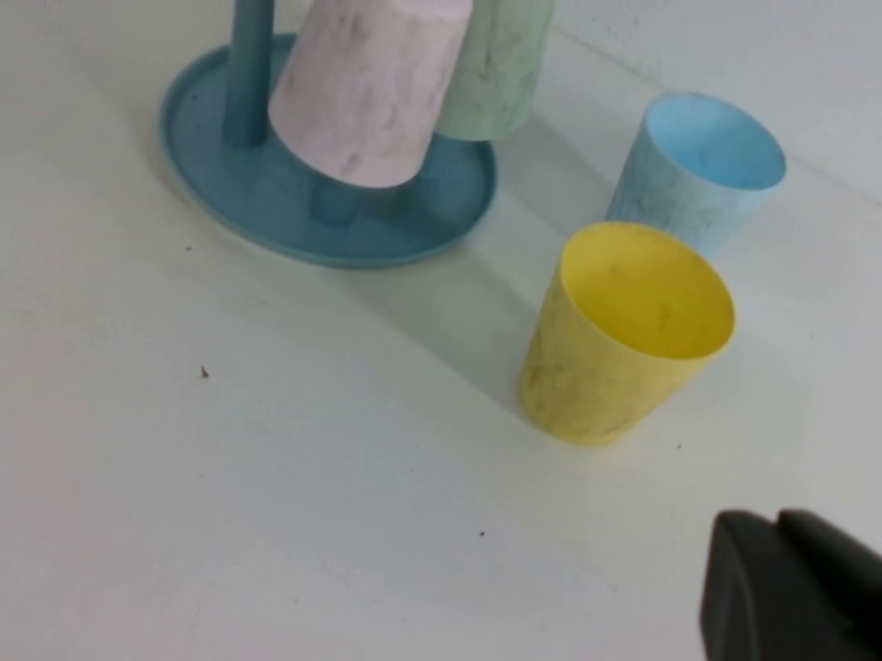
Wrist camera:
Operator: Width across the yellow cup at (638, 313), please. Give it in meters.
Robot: 0.067 meters
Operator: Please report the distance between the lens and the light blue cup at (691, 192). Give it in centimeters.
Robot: 40.5 centimeters
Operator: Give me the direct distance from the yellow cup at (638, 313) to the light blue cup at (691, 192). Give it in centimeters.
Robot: 6.8 centimeters
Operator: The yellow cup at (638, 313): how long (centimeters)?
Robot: 10.0 centimeters
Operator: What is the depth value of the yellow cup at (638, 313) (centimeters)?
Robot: 39.0 centimeters
